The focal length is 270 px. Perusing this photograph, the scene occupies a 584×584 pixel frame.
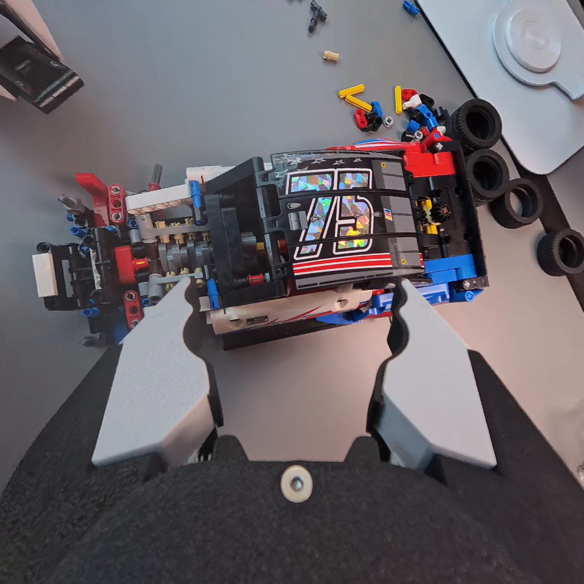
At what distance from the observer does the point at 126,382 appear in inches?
2.92

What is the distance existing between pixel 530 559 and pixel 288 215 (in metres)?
0.13

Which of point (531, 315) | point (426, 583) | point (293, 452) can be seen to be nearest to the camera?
point (426, 583)

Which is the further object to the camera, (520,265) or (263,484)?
(520,265)

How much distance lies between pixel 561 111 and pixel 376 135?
0.21 meters

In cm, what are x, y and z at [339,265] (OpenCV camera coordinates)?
(2.5, -1.3, 13.6)

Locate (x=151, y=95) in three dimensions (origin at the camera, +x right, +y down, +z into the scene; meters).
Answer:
(-0.101, -0.142, 0.199)

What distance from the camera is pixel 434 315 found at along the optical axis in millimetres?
98

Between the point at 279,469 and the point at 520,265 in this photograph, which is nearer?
the point at 279,469

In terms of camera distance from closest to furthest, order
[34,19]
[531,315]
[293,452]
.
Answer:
[34,19], [293,452], [531,315]

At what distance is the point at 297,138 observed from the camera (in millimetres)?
215

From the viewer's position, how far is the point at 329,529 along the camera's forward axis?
0.141 ft

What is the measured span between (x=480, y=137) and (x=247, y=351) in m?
0.28

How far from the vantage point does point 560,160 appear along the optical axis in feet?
0.84

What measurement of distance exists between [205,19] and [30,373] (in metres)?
0.28

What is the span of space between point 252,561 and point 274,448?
0.17 m

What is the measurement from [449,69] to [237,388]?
0.34 m

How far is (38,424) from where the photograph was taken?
16.6 cm

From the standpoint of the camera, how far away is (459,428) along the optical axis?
2.40 inches

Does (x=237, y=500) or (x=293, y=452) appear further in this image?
(x=293, y=452)

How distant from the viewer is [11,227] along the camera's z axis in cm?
17.5

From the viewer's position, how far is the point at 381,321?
0.21 meters

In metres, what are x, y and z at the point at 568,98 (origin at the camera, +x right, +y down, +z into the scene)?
(0.280, -0.195, 0.266)
